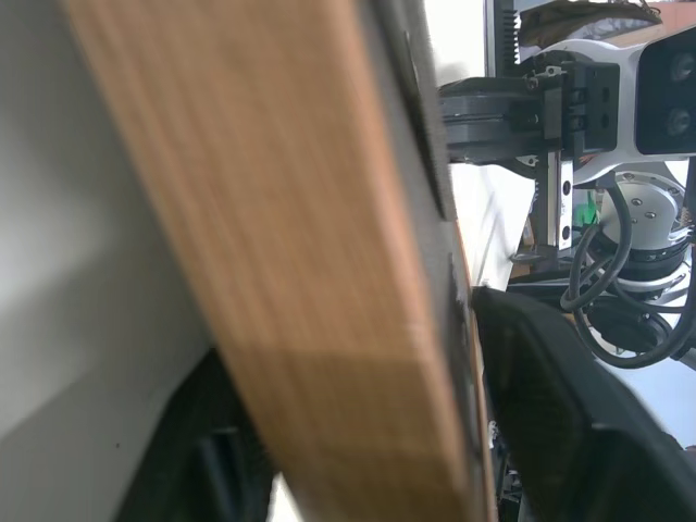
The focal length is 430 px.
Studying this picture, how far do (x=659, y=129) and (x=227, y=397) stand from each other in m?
0.178

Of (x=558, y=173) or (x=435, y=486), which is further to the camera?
(x=558, y=173)

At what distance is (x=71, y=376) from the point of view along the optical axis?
0.073 meters

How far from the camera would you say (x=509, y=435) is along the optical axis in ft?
0.254

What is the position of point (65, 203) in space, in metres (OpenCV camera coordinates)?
(-0.048, -0.010, 0.072)

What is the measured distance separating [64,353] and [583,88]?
0.617 feet

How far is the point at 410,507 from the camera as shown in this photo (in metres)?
0.061

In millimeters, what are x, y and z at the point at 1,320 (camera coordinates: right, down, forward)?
(-52, 9, 64)

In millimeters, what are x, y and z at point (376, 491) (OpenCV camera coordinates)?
(4, 33, 62)

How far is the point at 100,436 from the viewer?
0.076m

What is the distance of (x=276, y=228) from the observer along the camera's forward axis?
0.183 feet

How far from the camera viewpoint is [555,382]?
0.205ft

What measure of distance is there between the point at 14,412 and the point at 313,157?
2.42 inches

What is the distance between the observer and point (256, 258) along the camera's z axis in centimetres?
5.7

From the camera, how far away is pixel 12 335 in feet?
0.214

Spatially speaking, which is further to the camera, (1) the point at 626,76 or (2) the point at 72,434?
(1) the point at 626,76

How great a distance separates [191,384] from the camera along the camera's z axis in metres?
0.068

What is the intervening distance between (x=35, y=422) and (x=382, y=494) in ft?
0.185

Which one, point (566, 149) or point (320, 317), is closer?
point (320, 317)

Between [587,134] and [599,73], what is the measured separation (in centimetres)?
2.3
